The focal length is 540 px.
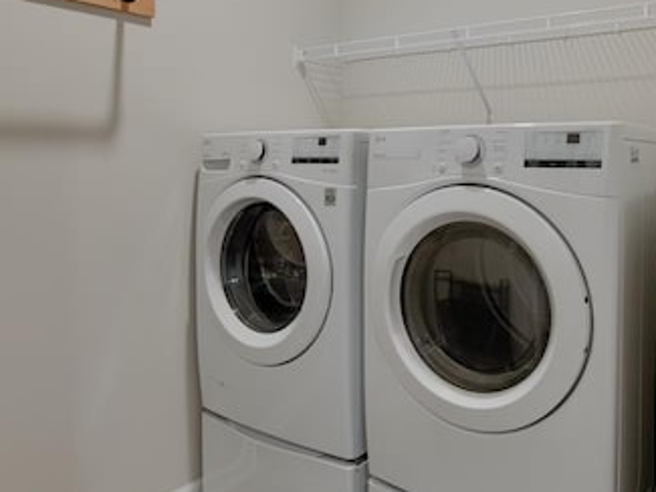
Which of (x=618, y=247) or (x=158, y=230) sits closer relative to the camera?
(x=618, y=247)

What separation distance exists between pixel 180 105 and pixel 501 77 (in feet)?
3.87

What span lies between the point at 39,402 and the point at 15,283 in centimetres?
34

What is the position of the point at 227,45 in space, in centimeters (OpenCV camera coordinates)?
(-36, -75, 199)

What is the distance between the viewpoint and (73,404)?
177 centimetres

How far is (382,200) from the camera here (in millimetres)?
1399

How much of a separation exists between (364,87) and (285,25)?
1.45ft

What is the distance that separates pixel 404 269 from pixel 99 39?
1.14 meters

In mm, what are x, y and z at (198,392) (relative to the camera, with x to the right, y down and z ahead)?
(-419, 486, 2050)

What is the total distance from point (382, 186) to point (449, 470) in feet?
2.33

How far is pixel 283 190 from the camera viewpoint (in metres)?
1.62

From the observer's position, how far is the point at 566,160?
3.49 feet

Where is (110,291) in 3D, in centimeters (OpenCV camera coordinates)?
(-63, 12, 180)

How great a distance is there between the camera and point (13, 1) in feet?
4.97

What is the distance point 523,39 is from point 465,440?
1.36m

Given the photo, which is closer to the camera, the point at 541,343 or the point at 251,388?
the point at 541,343

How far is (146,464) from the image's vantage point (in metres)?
1.95

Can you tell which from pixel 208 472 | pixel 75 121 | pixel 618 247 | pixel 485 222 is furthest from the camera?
pixel 208 472

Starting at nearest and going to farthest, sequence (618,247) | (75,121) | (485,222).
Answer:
1. (618,247)
2. (485,222)
3. (75,121)

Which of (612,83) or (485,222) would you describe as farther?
(612,83)

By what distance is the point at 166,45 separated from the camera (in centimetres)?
183

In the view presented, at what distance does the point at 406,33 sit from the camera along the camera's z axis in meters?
2.22

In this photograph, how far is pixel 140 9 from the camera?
1656mm
